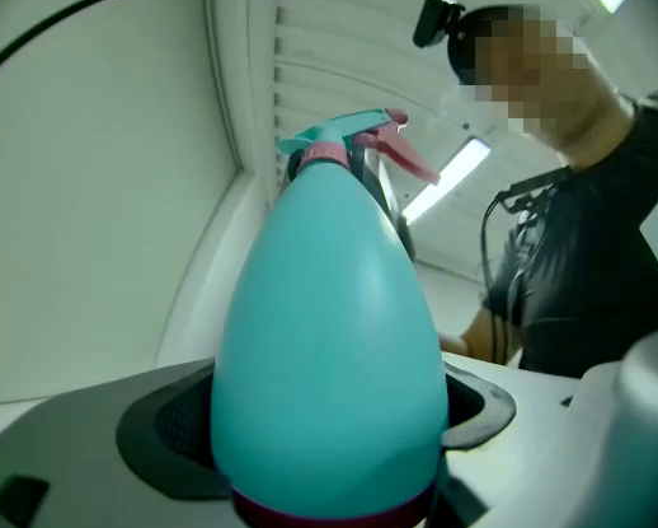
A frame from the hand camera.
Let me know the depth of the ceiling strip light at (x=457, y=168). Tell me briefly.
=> I'd estimate 1.26 m.
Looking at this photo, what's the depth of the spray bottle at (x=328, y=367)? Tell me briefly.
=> Approximately 0.06 m.
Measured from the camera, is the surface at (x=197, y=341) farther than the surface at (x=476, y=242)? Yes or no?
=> No
